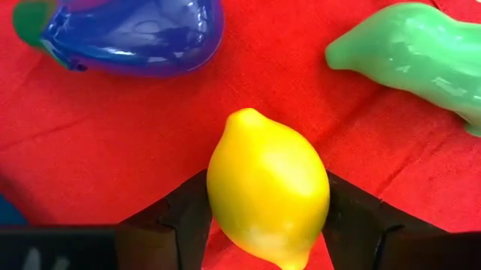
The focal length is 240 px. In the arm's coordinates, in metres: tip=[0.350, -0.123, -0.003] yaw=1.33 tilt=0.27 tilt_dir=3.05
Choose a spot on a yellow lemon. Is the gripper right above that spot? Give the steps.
Yellow lemon: at (267, 190)
Going straight down, the gripper lands at: (265, 180)
Offset right in the picture ≈ 0.000 m
Offset up in the picture ≈ 0.005 m (as if seen from straight overhead; perspective puts the point's pixel below the landing spot)
Picture right, in the arm's axes = (cos(yaw), sin(yaw)) = (cos(1.33), sin(1.33)) = (0.238, 0.971)
Picture up, in the arm's axes = (-sin(yaw), cos(yaw)) = (-0.971, 0.238)
Move = offset right · picture right + offset up · picture up = 0.000 · (0.238, 0.971) + 0.005 · (-0.971, 0.238) = (-0.005, 0.001) m
Goal = tip + move = (0.350, -0.123) + (-0.005, 0.001) = (0.345, -0.122) m
Length of the move = √((-0.005)² + 0.001²) = 0.005 m
Lined up (within 0.02 m)? 0.005 < 0.02, so yes
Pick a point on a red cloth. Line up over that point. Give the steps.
Red cloth: at (113, 142)
Going straight down, the gripper lands at: (265, 180)
Offset right in the picture ≈ -0.066 m
Offset up in the picture ≈ 0.018 m
Picture right, in the arm's axes = (cos(yaw), sin(yaw)) = (cos(1.33), sin(1.33)) = (0.238, 0.971)
Picture up, in the arm's axes = (-sin(yaw), cos(yaw)) = (-0.971, 0.238)
Move = offset right · picture right + offset up · picture up = -0.066 · (0.238, 0.971) + 0.018 · (-0.971, 0.238) = (-0.033, -0.060) m
Goal = tip + move = (0.350, -0.123) + (-0.033, -0.060) = (0.317, -0.183) m
Length of the move = √((-0.033)² + (-0.060)²) = 0.068 m
Lined up before moving (within 0.02 m)? 0.068 ≥ 0.02, so no
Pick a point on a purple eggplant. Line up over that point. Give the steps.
Purple eggplant: at (132, 34)
Going straight down, the gripper lands at: (265, 180)
Offset right in the picture ≈ -0.043 m
Offset up in the picture ≈ 0.055 m
Picture right, in the arm's axes = (cos(yaw), sin(yaw)) = (cos(1.33), sin(1.33)) = (0.238, 0.971)
Picture up, in the arm's axes = (-sin(yaw), cos(yaw)) = (-0.971, 0.238)
Move = offset right · picture right + offset up · picture up = -0.043 · (0.238, 0.971) + 0.055 · (-0.971, 0.238) = (-0.064, -0.029) m
Goal = tip + move = (0.350, -0.123) + (-0.064, -0.029) = (0.286, -0.152) m
Length of the move = √((-0.064)² + (-0.029)²) = 0.070 m
Lined up before moving (within 0.02 m)? 0.070 ≥ 0.02, so no
